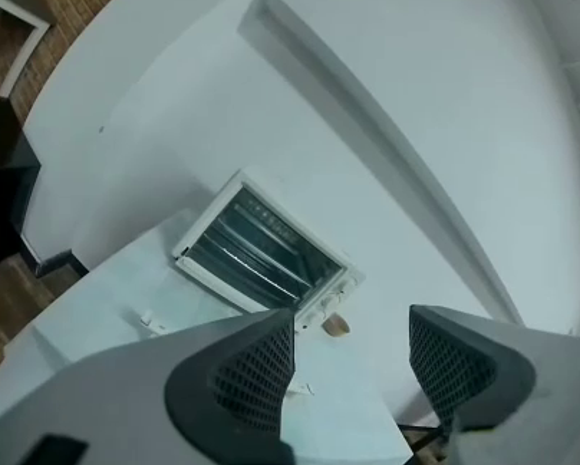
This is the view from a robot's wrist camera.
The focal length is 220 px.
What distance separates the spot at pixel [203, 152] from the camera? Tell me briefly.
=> The camera is 813 millimetres from the spot at pixel [203, 152].
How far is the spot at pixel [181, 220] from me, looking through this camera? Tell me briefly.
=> Roughly 669 millimetres.
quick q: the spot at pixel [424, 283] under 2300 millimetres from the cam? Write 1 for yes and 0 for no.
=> 1
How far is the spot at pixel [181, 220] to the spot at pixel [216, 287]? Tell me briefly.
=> ~266 millimetres
